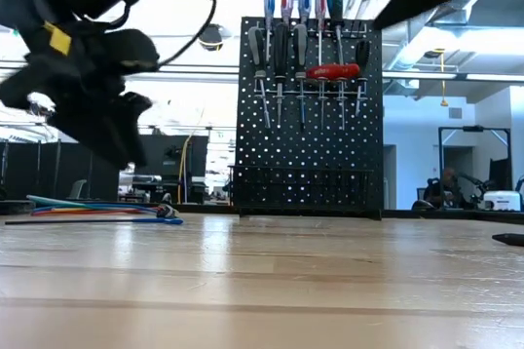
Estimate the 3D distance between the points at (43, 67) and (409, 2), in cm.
31.1
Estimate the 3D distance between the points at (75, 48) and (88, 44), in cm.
1.4
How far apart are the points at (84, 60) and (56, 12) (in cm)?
6.1
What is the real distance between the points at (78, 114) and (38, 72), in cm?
6.3
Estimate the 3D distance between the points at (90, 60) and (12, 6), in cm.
9.2
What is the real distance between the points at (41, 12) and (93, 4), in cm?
4.8
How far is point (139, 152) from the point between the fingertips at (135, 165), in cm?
2.3
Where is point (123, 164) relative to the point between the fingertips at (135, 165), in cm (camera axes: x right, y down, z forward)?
-0.3, 0.0, -2.3
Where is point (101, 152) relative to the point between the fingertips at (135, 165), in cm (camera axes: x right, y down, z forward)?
-2.1, -1.2, -2.9
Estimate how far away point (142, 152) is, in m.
0.366
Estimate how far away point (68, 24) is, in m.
0.323
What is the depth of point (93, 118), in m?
0.314
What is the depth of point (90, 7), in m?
0.322
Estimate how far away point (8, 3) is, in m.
0.311
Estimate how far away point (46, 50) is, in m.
0.312
